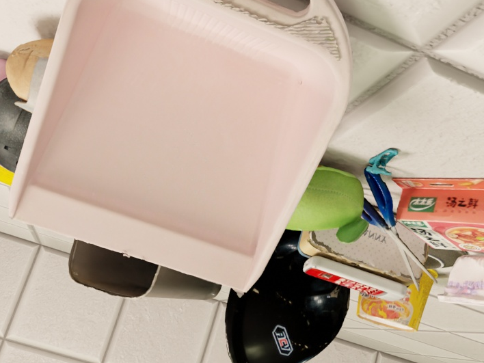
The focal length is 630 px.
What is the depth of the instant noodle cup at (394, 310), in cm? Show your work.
Opposite edges: (356, 306), (437, 276)
Actual size across the view: about 15.2 cm
Size in pixels = sqrt((437 - 356)^2 + (306 - 276)^2) = 86 px
Distance = focal length * actual size / size in pixels = 630 * 15.2 / 86 = 111.3 cm
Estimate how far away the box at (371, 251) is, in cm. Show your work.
Opposite edges: (314, 231), (424, 263)
Actual size across the view: about 15.4 cm
Size in pixels = sqrt((424 - 314)^2 + (263 - 231)^2) = 115 px
Distance = focal length * actual size / size in pixels = 630 * 15.4 / 115 = 84.4 cm
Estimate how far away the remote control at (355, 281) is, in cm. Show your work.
Opposite edges: (304, 262), (405, 296)
Actual size across the view: about 14.2 cm
Size in pixels = sqrt((405 - 304)^2 + (296 - 262)^2) = 107 px
Distance = focal length * actual size / size in pixels = 630 * 14.2 / 107 = 83.6 cm
